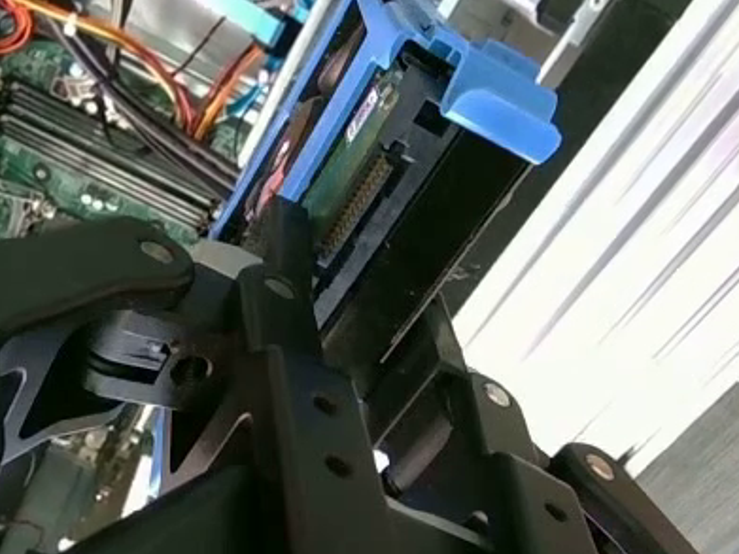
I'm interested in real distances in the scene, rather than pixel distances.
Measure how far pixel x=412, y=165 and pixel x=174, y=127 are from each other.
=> 25.8 cm
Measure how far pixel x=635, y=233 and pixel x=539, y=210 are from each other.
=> 6.3 cm
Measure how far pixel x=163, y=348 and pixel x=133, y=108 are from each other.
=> 28.2 cm
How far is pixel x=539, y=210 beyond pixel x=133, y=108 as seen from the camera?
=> 11.6 cm
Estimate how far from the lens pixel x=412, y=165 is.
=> 13.3 cm
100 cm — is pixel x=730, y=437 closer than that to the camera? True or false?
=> False
